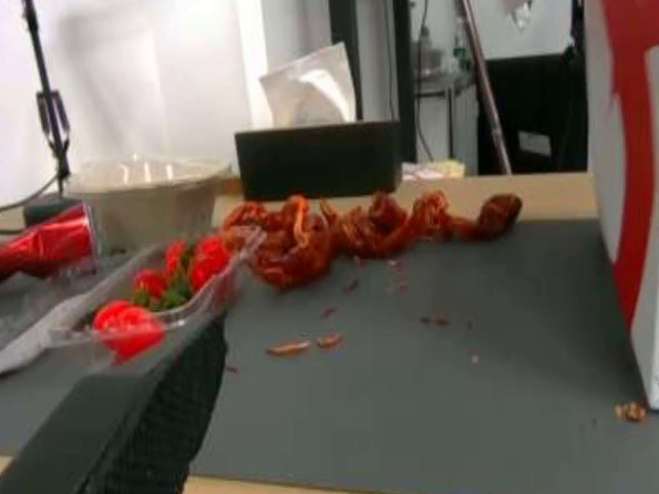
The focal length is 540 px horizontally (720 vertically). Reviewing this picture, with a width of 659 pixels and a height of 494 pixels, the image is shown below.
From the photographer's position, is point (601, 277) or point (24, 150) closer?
point (601, 277)

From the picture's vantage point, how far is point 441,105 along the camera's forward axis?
1.83m

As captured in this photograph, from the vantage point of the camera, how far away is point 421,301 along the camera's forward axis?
0.41m

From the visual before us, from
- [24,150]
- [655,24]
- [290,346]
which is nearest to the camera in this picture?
[655,24]

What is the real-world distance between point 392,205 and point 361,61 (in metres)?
0.65

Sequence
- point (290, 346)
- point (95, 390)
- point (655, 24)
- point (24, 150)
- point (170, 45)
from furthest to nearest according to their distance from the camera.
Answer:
point (24, 150) > point (170, 45) > point (290, 346) > point (655, 24) > point (95, 390)

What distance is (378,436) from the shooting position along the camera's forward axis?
27.4 centimetres

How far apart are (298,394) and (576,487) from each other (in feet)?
0.54

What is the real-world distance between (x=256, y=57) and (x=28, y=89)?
43.7 cm

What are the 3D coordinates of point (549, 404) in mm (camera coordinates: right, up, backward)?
(118, -64, -273)

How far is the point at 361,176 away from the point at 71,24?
56.1cm

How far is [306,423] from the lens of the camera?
295mm

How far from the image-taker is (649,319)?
0.824ft

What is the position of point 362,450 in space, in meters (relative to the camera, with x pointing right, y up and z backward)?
(0.017, -0.077, -0.266)

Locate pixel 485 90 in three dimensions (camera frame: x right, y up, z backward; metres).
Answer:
(0.764, 0.574, -2.591)

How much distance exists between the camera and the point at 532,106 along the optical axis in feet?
8.62

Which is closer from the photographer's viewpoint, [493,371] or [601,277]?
[493,371]

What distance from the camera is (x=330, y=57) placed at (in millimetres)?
780

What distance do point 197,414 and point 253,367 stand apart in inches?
10.09

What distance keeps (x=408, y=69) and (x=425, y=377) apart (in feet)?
3.79

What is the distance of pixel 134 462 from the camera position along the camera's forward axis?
0.09 m

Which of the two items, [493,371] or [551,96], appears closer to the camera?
[493,371]

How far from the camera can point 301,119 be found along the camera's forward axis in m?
0.82
